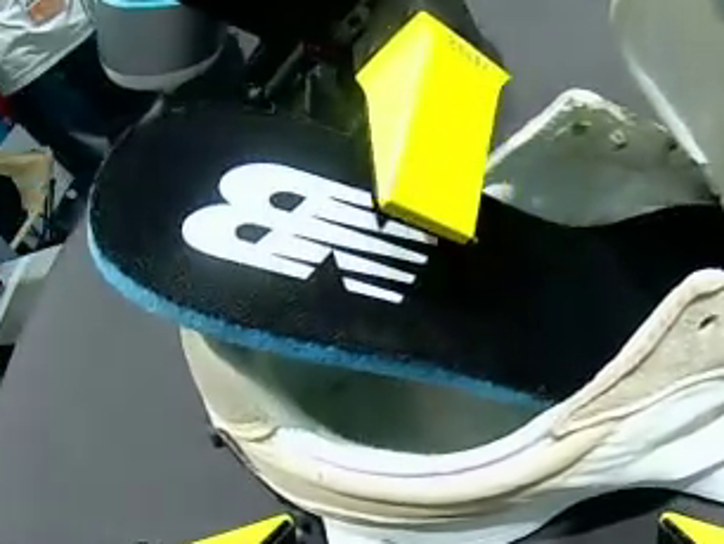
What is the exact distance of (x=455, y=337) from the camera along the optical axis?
3.52 inches

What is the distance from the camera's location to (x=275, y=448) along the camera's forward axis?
11.0 cm

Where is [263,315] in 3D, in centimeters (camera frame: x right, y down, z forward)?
(-1.4, 0.6, 7.3)

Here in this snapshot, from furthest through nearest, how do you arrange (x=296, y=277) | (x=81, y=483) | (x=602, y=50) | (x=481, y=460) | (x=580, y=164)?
(x=602, y=50)
(x=81, y=483)
(x=580, y=164)
(x=481, y=460)
(x=296, y=277)

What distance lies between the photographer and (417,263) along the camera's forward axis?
94mm

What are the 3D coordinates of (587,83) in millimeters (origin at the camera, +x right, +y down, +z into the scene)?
(155, -143, 322)

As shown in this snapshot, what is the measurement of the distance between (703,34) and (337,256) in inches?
3.81

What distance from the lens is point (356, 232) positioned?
0.294 ft

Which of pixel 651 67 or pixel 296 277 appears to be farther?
pixel 651 67

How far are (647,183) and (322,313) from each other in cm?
11.3

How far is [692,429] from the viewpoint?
101 mm

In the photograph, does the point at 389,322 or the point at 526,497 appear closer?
the point at 389,322

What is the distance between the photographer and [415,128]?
9.2 centimetres

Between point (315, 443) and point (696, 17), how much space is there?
131 mm

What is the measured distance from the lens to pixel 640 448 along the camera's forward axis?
96mm

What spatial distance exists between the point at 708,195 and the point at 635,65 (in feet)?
0.177

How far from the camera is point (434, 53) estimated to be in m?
0.095
